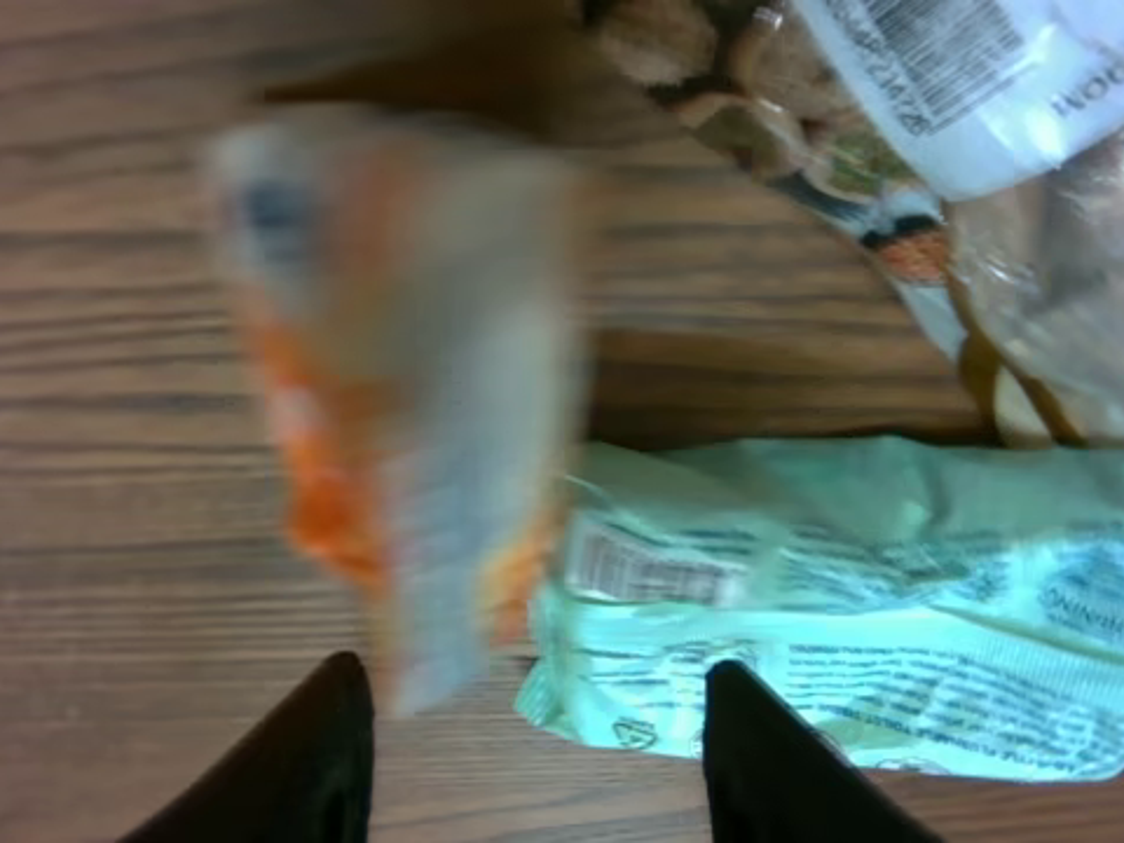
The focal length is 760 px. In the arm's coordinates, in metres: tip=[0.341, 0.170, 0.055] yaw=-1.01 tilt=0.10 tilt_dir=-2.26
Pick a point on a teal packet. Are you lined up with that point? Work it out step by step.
Teal packet: pixel (977, 600)
Spot straight below the gripper: (551, 510)
Error right in the picture ~ 0.071 m
Error up in the picture ~ -0.011 m
Picture right, in the arm's axes = (cos(yaw), sin(yaw)) = (cos(-1.01), sin(-1.01)) = (0.532, -0.847)
Picture up, in the arm's axes = (-sin(yaw), cos(yaw)) = (0.847, 0.532)
Move = error right * picture right + error up * picture up = 0.071 * (0.532, -0.847) + (-0.011) * (0.847, 0.532) = (0.028, -0.066) m
New position = tip + move = (0.341, 0.170) + (0.028, -0.066) = (0.369, 0.104) m
Length of the move = sqrt(0.028**2 + (-0.066)**2) = 0.072 m
Lined up (within 0.02 m)? 0.072 >= 0.02, so no
